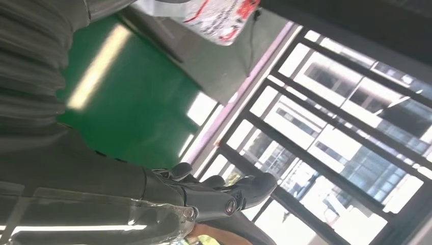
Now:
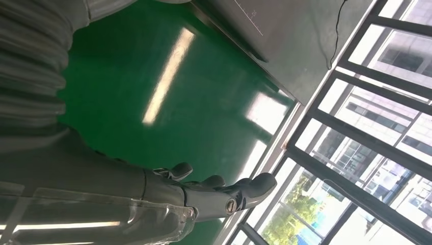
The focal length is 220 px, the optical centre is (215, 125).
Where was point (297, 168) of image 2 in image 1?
[228, 165]
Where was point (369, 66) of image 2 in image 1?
[295, 79]
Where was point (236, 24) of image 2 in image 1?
[146, 25]
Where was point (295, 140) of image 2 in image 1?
[227, 138]
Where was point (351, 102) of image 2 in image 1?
[281, 109]
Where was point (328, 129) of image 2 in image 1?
[258, 131]
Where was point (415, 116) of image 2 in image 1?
[324, 125]
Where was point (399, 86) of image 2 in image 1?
[316, 100]
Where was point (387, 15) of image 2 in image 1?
[311, 39]
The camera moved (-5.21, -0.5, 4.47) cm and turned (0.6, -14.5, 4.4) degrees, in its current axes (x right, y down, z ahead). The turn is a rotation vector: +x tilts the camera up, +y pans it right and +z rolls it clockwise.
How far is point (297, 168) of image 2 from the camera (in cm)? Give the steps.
In image 1: (228, 165)
Lens distortion: small
Corrected for the turn = (228, 165) rotated by (-0.6, 14.5, -4.4) degrees = (289, 166)
Shift in x = 289 - 297 = -8 px, too small to triangulate
Depth by eye: about 246.1 cm
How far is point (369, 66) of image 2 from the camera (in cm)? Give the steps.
In image 1: (295, 79)
Lens distortion: small
Corrected for the turn = (295, 79) rotated by (-0.6, 14.5, -4.4) degrees = (361, 66)
Shift in x = 361 - 369 = -8 px, too small to triangulate
Depth by eye: about 229.7 cm
